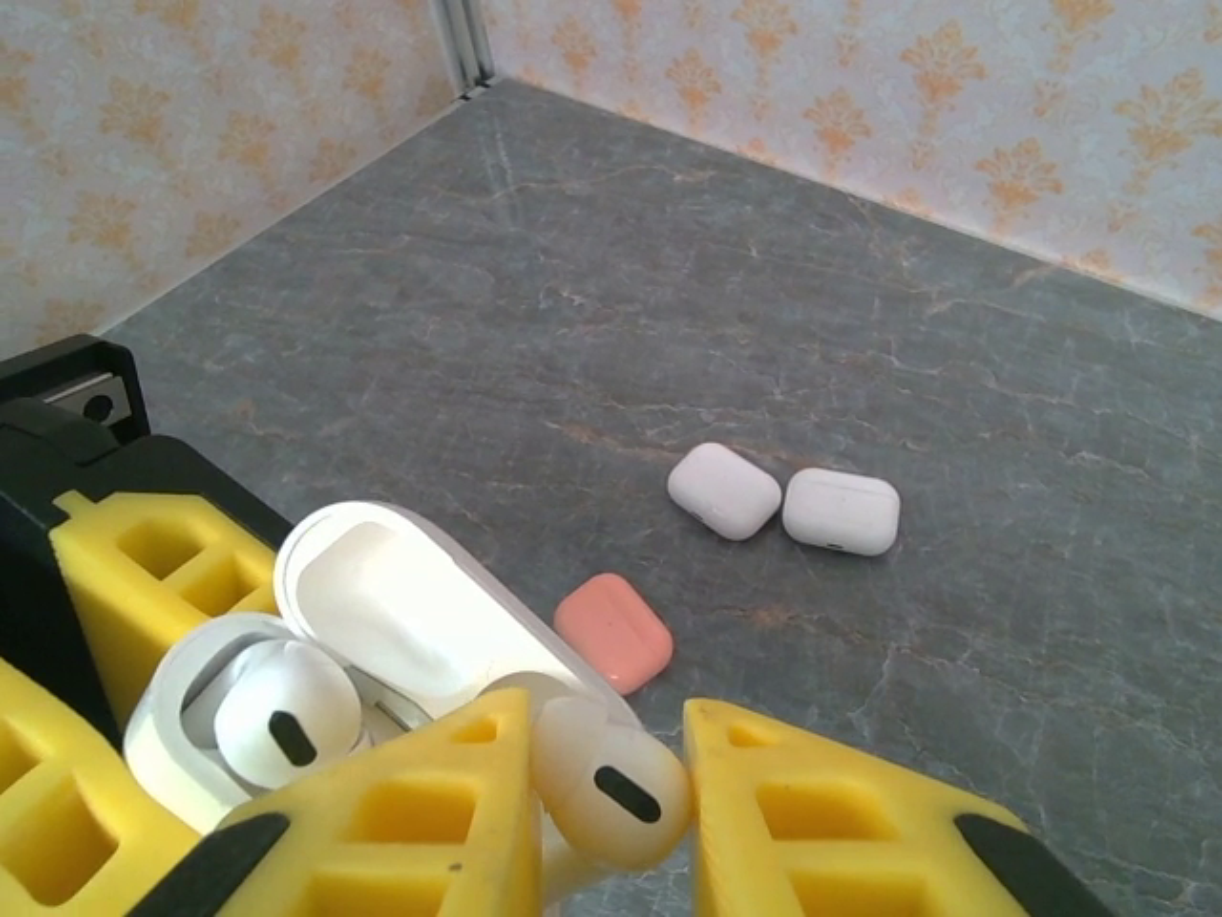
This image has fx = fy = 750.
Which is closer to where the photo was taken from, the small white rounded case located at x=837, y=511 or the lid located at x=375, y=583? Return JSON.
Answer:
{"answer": "lid"}
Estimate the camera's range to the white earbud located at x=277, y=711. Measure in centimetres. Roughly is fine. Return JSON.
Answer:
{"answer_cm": 8}
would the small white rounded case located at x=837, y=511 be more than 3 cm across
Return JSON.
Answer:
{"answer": true}
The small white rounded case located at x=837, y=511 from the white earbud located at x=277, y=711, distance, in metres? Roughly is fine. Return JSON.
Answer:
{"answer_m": 0.35}
